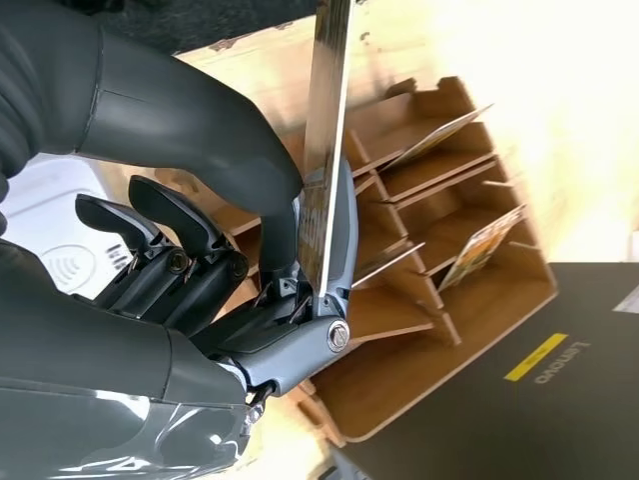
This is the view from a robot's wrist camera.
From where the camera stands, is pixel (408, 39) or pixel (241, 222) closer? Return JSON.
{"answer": "pixel (241, 222)"}
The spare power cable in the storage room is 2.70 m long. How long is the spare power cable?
2.70 m
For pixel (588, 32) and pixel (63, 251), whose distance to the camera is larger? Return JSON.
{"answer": "pixel (588, 32)"}
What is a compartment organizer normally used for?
It is used for sorting and storing small items.
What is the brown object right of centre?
It is a wooden-looking organizer with several compartments.
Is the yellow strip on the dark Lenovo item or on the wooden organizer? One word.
Lenovo
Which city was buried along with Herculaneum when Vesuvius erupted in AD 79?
Pompeii was buried by the eruption.
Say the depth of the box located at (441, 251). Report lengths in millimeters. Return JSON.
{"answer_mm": 303}
